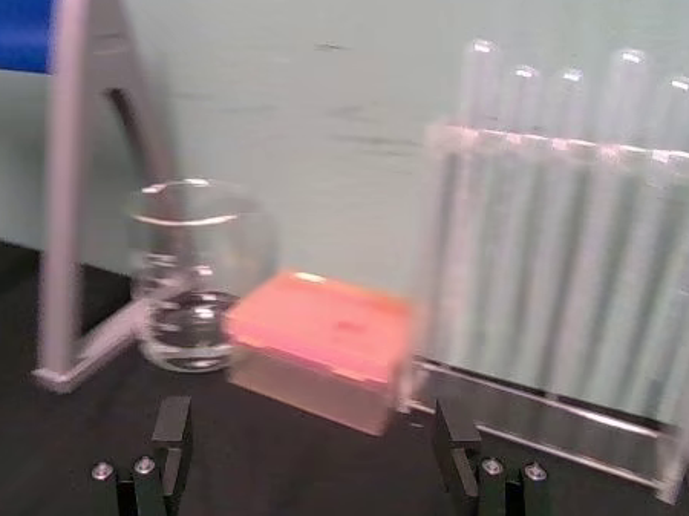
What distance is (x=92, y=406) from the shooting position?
0.39 meters

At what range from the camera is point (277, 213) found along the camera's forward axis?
465 mm

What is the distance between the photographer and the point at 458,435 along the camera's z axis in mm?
154

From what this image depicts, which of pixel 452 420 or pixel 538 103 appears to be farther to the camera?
pixel 538 103

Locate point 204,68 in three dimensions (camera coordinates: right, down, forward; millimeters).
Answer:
(-106, -144, 442)

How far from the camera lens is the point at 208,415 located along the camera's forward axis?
386mm

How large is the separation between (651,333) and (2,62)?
17.77 inches

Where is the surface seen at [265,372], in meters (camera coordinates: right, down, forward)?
(-0.053, 0.076, 0.400)

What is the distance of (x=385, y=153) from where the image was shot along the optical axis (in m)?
0.41

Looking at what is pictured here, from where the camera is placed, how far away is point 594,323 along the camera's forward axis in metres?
0.40

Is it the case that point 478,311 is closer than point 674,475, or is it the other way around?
point 674,475

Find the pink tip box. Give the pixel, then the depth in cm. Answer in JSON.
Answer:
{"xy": [320, 345], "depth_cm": 37.7}

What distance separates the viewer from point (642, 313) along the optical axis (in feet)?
1.26

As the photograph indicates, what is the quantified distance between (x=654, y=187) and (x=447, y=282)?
5.43 inches

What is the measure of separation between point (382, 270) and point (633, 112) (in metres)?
0.19

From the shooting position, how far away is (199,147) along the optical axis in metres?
0.47

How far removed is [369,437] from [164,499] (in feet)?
0.85

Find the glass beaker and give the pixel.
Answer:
(199, 274)

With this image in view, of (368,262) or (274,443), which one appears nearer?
(274,443)
